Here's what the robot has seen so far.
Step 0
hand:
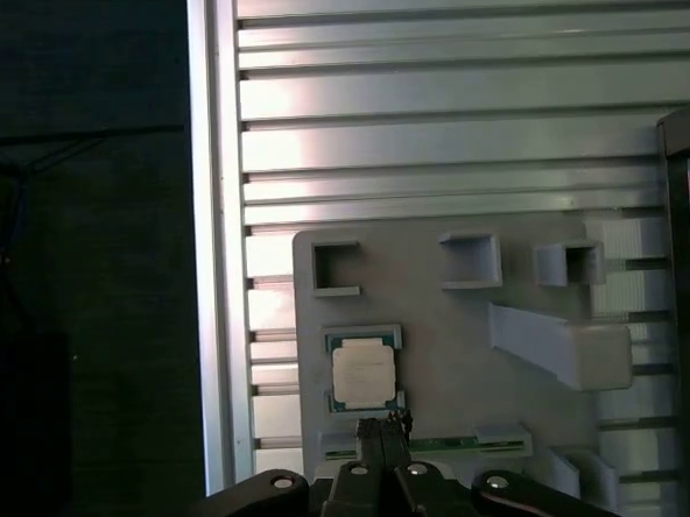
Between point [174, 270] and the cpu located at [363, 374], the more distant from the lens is point [174, 270].
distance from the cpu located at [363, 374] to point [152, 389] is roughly 998 mm
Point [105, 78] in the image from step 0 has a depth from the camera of 1200 mm.
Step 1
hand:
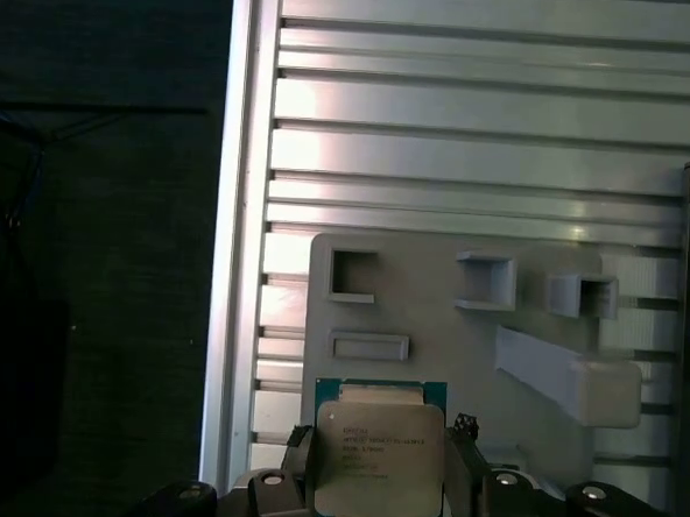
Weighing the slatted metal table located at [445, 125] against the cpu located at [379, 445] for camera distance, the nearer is the cpu.
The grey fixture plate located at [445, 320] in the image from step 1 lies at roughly 341 mm from the camera.
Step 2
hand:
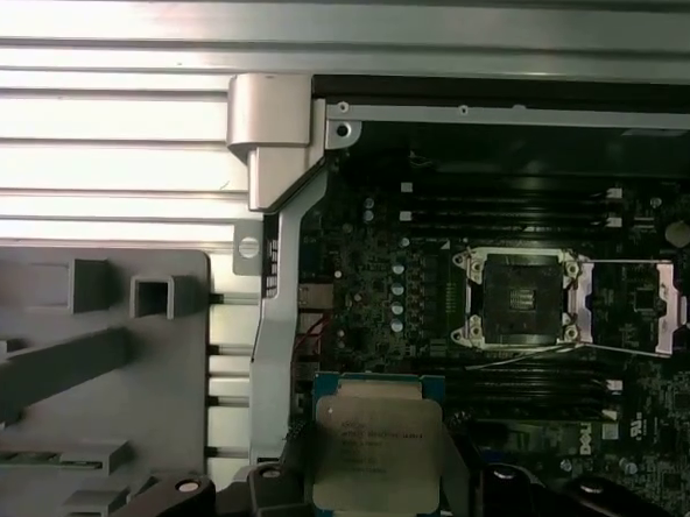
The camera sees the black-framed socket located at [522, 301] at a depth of 334 mm.
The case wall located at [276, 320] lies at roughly 202 mm from the camera.
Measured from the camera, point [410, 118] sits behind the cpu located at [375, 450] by 36 mm.
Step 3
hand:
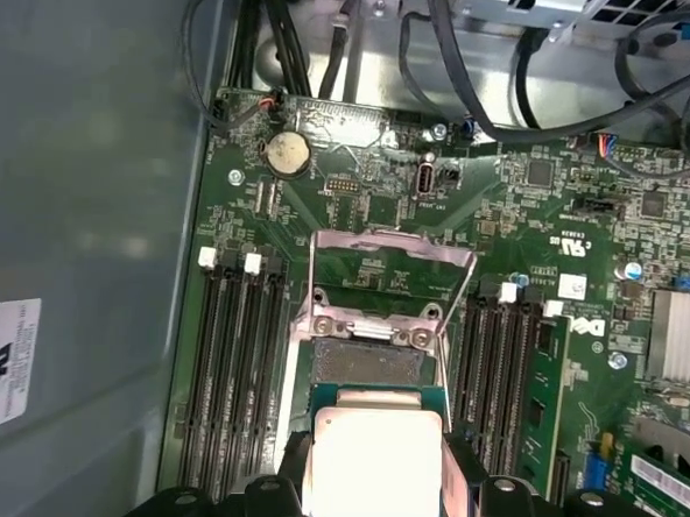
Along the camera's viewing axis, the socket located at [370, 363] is 215 mm out.
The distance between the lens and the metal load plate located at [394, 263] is 223 mm.
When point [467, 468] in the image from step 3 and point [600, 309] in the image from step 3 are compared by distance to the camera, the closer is point [467, 468] in the image from step 3.
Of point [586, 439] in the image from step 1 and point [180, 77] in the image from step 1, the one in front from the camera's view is point [586, 439] in the image from step 1.
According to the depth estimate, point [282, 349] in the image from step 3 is 219 mm from the camera.
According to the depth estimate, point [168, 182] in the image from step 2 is 362 mm from the camera.
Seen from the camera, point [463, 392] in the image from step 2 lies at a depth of 334 mm.
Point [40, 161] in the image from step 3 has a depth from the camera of 110 mm.
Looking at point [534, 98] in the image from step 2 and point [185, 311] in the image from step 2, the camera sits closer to point [534, 98] in the image from step 2.
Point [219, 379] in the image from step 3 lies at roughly 217 mm from the camera.
